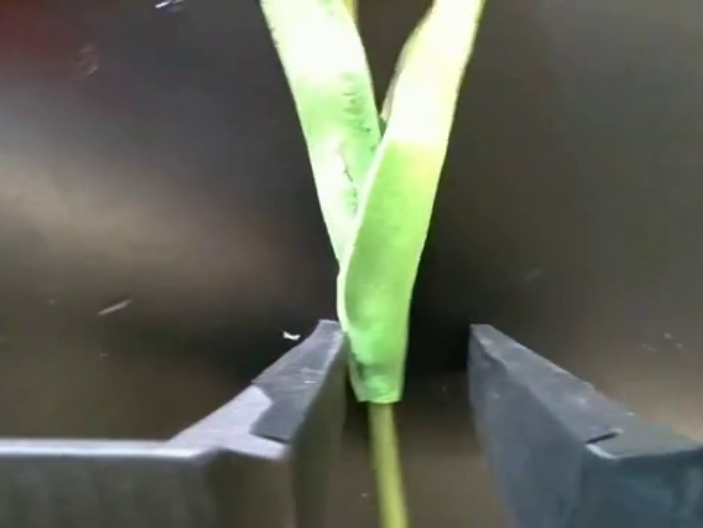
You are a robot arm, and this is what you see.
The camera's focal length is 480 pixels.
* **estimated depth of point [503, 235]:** 9.9 centimeters
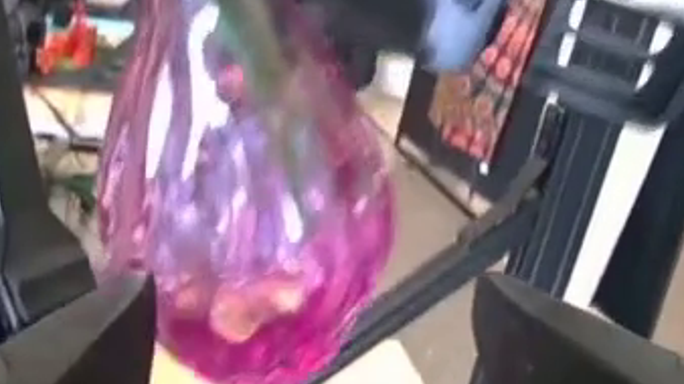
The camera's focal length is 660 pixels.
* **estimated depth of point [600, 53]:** 16.3 centimeters
